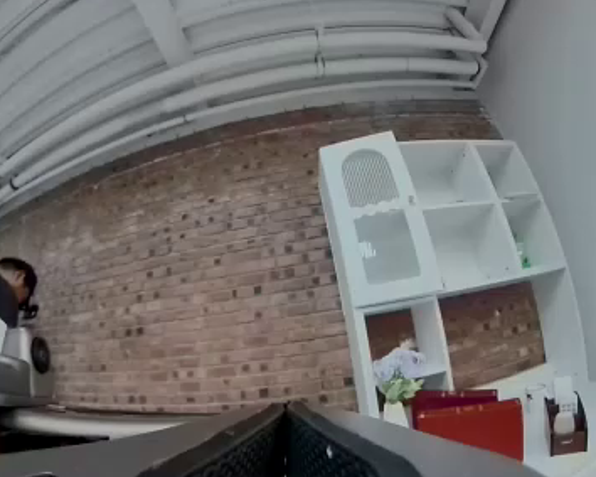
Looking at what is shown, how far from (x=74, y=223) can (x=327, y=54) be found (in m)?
1.890

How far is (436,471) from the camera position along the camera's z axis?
47mm

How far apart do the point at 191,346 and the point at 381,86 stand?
1786 mm

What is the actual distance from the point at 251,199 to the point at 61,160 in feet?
4.638

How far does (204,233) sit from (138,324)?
59.7 centimetres

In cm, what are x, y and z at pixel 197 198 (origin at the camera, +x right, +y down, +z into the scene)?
(-55.6, -23.6, 138.0)

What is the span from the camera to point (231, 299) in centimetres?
115.8

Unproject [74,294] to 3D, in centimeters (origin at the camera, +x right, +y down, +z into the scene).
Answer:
(-137.2, 29.6, 123.0)

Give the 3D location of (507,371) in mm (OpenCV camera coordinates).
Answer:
(1019, 593, 925)

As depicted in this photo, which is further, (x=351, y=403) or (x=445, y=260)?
(x=445, y=260)

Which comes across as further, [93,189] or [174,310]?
[93,189]

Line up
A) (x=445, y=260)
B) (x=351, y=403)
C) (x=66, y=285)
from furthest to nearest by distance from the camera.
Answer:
(x=66, y=285) → (x=445, y=260) → (x=351, y=403)

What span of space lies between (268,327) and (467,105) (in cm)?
192.8

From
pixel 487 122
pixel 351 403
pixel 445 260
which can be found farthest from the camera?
pixel 487 122

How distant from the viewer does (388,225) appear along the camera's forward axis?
903 millimetres

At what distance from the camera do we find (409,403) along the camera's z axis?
0.664m

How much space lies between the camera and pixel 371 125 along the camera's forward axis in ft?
4.898

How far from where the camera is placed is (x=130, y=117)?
131.0 centimetres

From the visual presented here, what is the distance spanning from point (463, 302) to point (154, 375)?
1.558m

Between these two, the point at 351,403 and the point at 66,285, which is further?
the point at 66,285

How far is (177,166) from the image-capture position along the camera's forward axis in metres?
1.482

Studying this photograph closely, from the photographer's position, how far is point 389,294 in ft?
2.649

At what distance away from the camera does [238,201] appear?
134.9 cm
